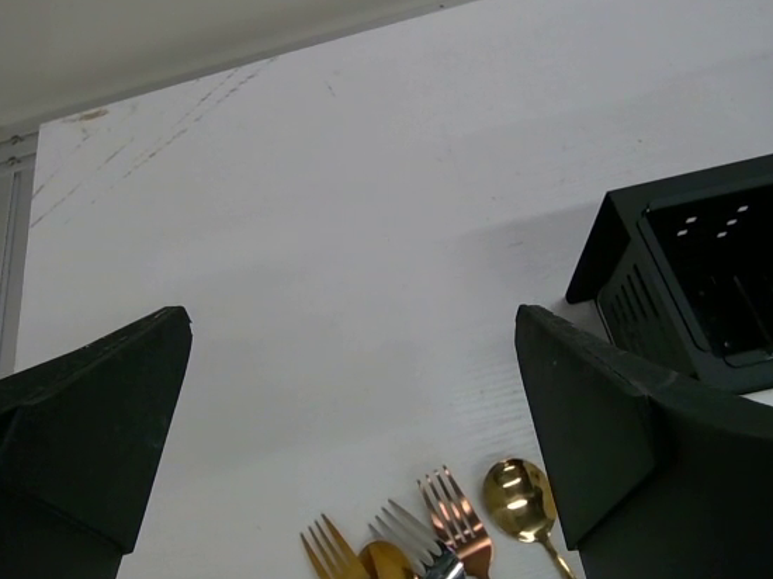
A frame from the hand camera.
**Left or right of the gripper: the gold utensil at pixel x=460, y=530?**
right

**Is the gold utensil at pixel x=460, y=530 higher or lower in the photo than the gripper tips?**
lower

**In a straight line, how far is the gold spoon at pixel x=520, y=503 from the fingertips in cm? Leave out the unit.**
22

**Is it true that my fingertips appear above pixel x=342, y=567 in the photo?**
yes

